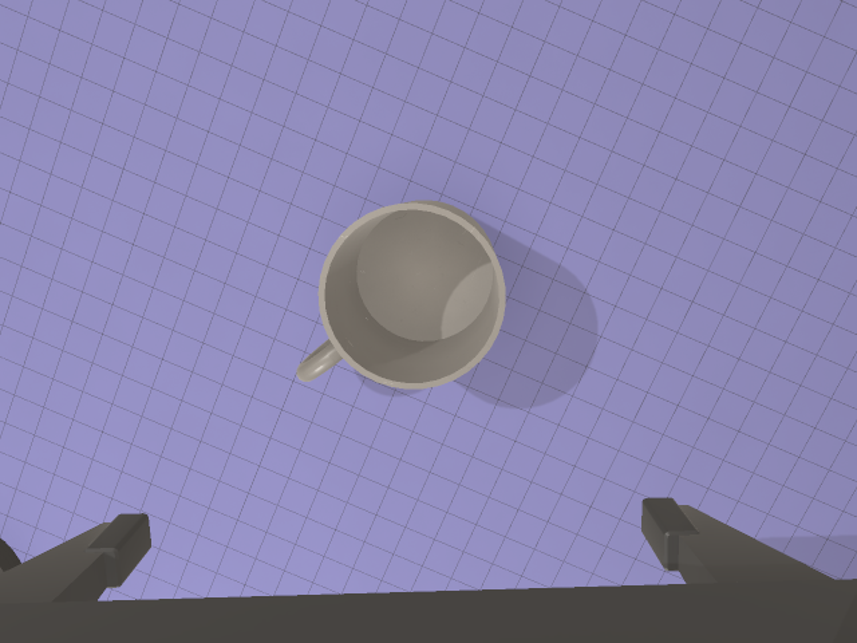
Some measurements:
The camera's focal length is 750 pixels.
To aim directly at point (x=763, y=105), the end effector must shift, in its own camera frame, up.
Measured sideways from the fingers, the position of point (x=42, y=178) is 229 mm left.
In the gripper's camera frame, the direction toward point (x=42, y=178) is up.
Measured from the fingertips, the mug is 305 mm away.
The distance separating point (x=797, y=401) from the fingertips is 379 mm.
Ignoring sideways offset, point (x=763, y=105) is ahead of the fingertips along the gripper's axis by 299 mm.
